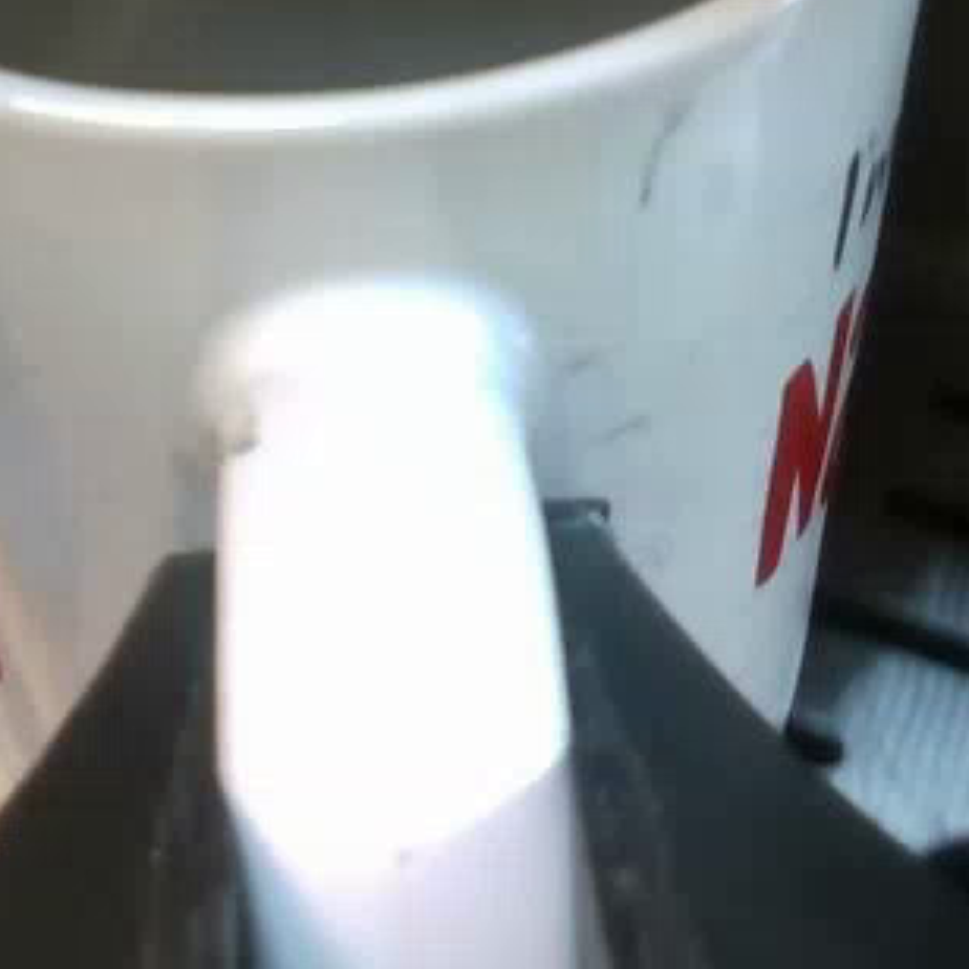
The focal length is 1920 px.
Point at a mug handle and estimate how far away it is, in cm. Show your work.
Position in the image: (391, 718)
Endpoints: (217, 650), (555, 612)
Apparent size = sqrt((555 - 217)**2 + (650 - 612)**2) = 340 px
Real size ~ 1.6 cm
Depth = focal length * real size / apparent size = 1920 * 1.6 / 340 = 9.0 cm
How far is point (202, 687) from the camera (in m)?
0.089
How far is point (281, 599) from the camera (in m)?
0.093
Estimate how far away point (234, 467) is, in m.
0.103
